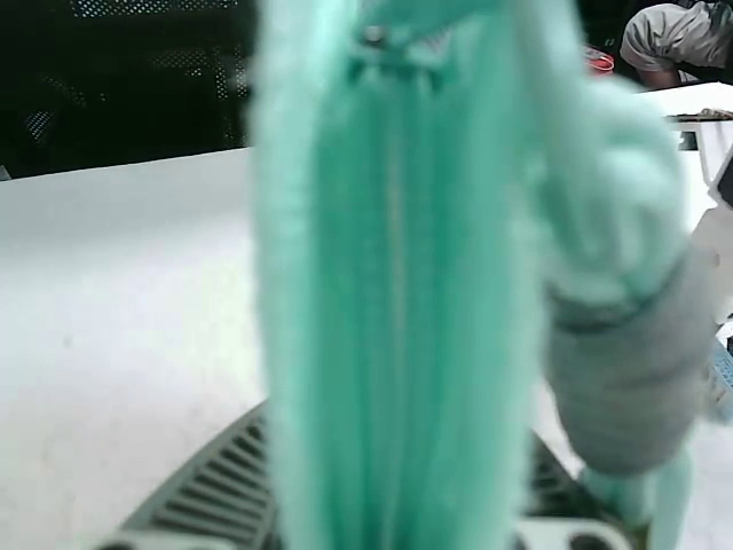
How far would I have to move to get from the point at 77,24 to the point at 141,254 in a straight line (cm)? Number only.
21.1
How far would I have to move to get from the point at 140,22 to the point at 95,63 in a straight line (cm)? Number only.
5.5
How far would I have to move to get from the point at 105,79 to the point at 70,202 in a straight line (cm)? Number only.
13.4
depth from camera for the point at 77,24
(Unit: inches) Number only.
16.1
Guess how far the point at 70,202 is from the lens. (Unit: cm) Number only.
37.5
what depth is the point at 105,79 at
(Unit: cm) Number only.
44.5
